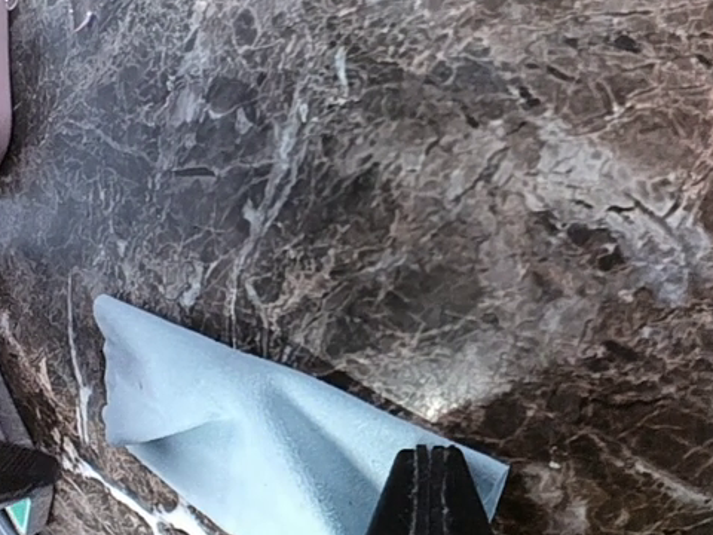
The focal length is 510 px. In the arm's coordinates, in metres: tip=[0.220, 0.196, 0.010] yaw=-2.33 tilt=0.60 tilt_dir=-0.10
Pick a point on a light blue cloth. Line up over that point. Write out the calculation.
Light blue cloth: pixel (284, 458)
Spot straight below the gripper: (438, 459)
Gap right in the picture: about -0.038 m
Gap up in the picture: about -0.007 m
Picture right, in the arm's axes = (cos(yaw), sin(yaw)) = (cos(-2.33), sin(-2.33)) = (-0.688, -0.725)
Picture up, in the arm's axes = (-sin(yaw), cos(yaw)) = (0.725, -0.688)
Move = gap right * picture right + gap up * picture up = -0.038 * (-0.688, -0.725) + (-0.007) * (0.725, -0.688) = (0.021, 0.032) m
Target = tip + move = (0.220, 0.196) + (0.021, 0.032) = (0.241, 0.228) m
Length of the move = sqrt(0.021^2 + 0.032^2) = 0.038 m
Lined up already (within 0.02 m)? 0.038 >= 0.02, so no
